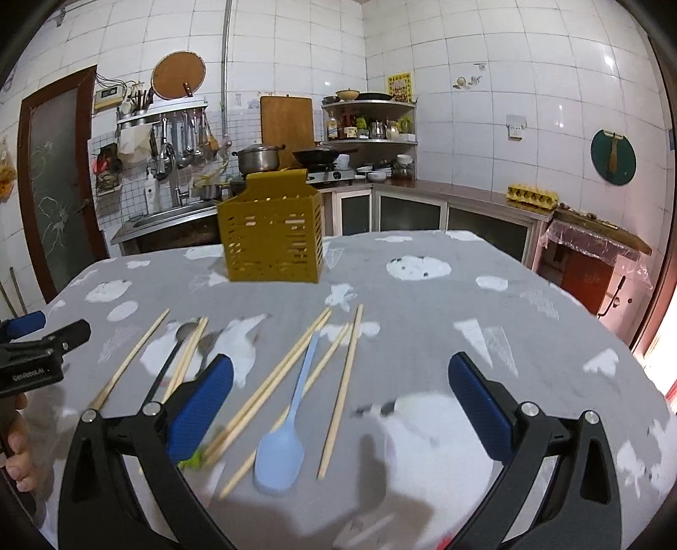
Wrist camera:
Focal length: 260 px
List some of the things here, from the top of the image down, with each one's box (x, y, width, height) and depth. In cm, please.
1. wooden cutting board: [261, 96, 53, 72]; 164.4 cm
2. metal ladle: [192, 110, 15, 58]; 133.0 cm
3. metal ladle: [176, 112, 19, 57]; 123.7 cm
4. metal ladle: [155, 115, 19, 66]; 101.8 cm
5. stainless steel pot: [232, 144, 53, 32]; 128.3 cm
6. black wok: [293, 146, 47, 22]; 150.1 cm
7. gas stove: [307, 167, 48, 20]; 145.3 cm
8. yellow plastic basket: [217, 170, 105, 113]; 36.6 cm
9. yellow egg tray: [506, 184, 53, 26]; 102.5 cm
10. wooden chopstick: [317, 304, 46, 177]; 16.9 cm
11. wooden chopstick: [204, 308, 126, 149]; 15.1 cm
12. wooden chopstick: [204, 312, 126, 153]; 14.0 cm
13. wooden chopstick: [161, 317, 47, 86]; 21.2 cm
14. wooden chopstick: [218, 323, 134, 177]; 14.1 cm
15. blue spatula: [254, 331, 65, 163]; 14.6 cm

